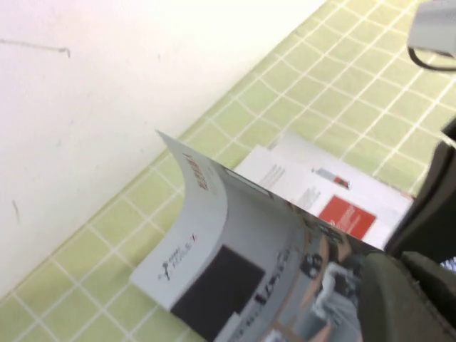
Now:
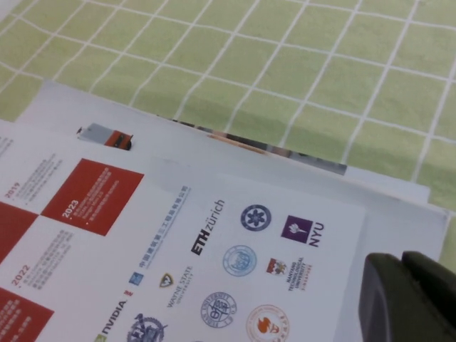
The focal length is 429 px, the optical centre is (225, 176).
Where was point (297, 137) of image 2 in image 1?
hidden
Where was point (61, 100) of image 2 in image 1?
[297, 147]
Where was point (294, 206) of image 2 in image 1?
hidden
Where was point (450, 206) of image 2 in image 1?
out of view
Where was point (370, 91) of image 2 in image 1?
out of view
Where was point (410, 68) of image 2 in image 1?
out of view
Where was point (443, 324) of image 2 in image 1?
on the gripper
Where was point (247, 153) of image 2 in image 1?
hidden
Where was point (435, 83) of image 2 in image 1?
out of view
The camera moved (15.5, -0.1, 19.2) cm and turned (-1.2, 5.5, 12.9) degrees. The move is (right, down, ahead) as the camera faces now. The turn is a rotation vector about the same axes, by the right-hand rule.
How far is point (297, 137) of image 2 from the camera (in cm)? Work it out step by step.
Match in image 1: hidden, so can't triangulate
Depth by eye ≈ 28.6 cm
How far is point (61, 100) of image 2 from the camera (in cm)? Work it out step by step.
Match in image 1: (297, 147)
Lens distortion: small
With the camera's turn undone = (297, 147) rotated by (1.2, -5.5, -12.9) degrees = (246, 128)
Parallax in x = 246 − 61 = 185 px
Pixels from centre = 246 − 225 = 21 px
Depth = (focal length × move right − pixels from centre × move ahead) / parallax = (429 × 15.5 − 21 × 19.2) / 185 = (6649.5 − 403.2) / 185 = 6246.3 / 185 = 33.8 cm
